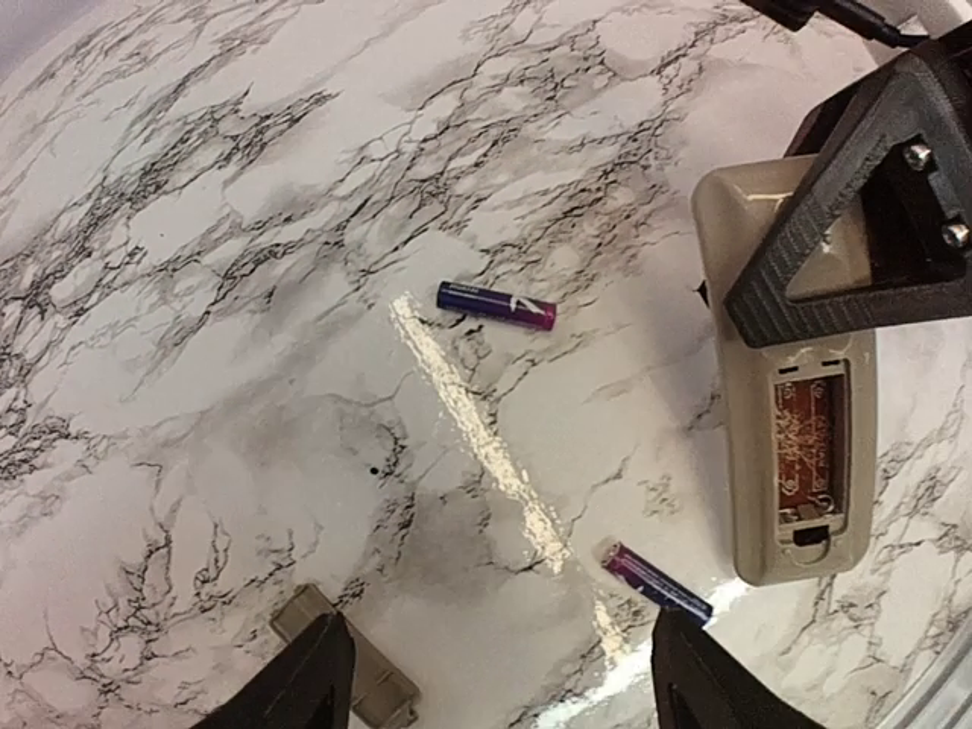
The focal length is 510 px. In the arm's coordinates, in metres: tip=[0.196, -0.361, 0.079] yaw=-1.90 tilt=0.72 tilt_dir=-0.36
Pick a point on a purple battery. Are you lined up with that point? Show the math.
Purple battery: pixel (457, 296)
Where the gripper would land if it went straight down: (496, 597)
Gap right in the picture ≈ -0.012 m
Gap up in the picture ≈ 0.103 m
Picture right, in the arm's axes = (cos(yaw), sin(yaw)) = (cos(-1.90), sin(-1.90)) = (-0.323, -0.946)
Picture up, in the arm's axes = (-sin(yaw), cos(yaw)) = (0.946, -0.323)
Move = gap right * picture right + gap up * picture up = -0.012 * (-0.323, -0.946) + 0.103 * (0.946, -0.323) = (0.101, -0.022) m
Target = tip + move = (0.196, -0.361) + (0.101, -0.022) = (0.297, -0.383) m
Length of the move = sqrt(0.101^2 + (-0.022)^2) = 0.103 m
Lined up (within 0.02 m)? 0.103 >= 0.02, so no
